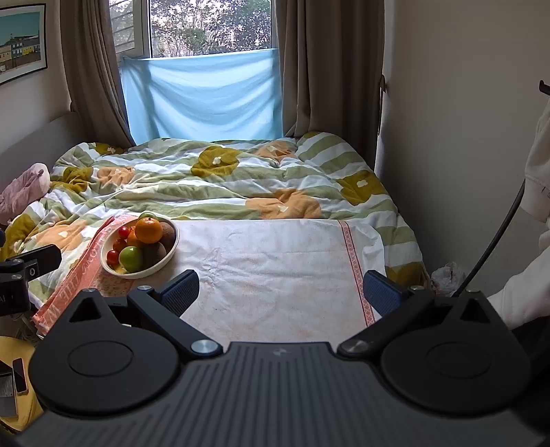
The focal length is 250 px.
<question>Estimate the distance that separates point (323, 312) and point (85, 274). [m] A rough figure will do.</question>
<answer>about 0.53 metres</answer>
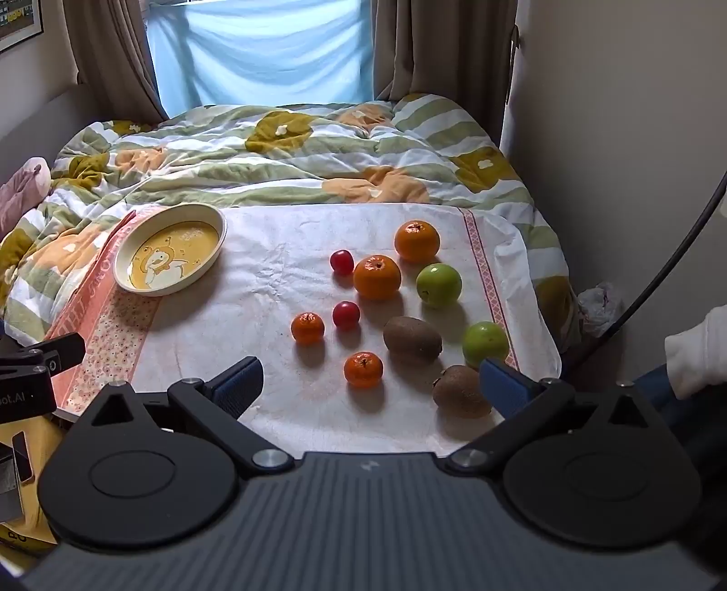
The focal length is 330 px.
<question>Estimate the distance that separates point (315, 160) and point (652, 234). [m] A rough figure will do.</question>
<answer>about 0.95 metres</answer>
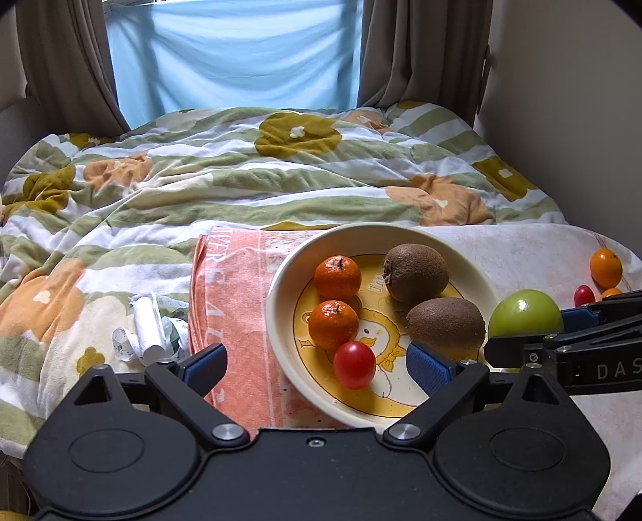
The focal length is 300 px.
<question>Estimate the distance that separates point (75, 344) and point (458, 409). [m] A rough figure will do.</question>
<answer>about 0.58 metres</answer>
